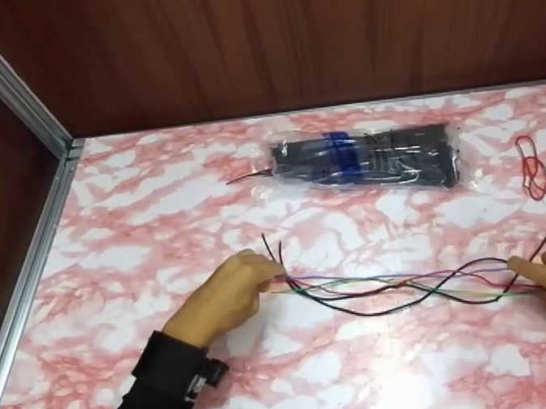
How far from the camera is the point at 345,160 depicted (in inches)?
27.96

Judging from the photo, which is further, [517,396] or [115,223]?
[115,223]

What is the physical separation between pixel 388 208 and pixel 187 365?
38.6 cm

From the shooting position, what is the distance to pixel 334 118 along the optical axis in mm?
815

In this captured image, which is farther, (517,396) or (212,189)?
(212,189)

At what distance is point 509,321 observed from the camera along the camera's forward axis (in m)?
0.54

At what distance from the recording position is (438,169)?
26.47 inches

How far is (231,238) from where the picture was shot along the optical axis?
2.322 feet

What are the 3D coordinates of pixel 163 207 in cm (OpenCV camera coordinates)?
(-18.6, 0.4, 77.6)

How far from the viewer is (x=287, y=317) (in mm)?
614

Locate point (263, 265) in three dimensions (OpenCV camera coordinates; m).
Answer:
(-0.010, 0.075, 0.532)

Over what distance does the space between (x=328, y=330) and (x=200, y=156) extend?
41.4 cm

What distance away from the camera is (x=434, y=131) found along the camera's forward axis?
72.8 cm

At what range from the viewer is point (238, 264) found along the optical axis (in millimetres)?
520

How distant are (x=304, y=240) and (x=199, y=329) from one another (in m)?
0.24

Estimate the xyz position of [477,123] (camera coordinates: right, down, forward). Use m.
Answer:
(0.374, -0.150, 0.742)

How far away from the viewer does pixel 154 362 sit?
0.47m

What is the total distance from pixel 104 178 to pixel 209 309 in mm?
446

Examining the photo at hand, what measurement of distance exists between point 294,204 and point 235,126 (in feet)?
0.76

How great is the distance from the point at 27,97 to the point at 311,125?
1.684 ft
